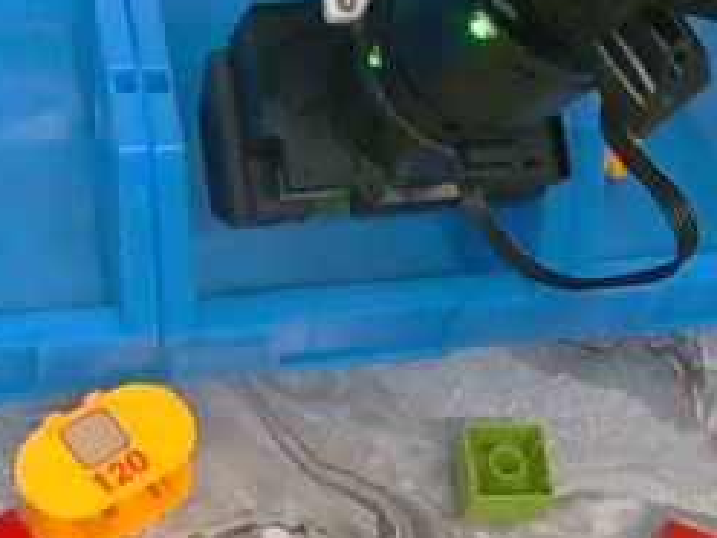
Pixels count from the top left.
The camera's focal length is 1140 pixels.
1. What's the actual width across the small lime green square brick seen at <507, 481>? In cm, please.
3.7 centimeters.
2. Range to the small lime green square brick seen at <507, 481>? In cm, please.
41.9 centimeters.
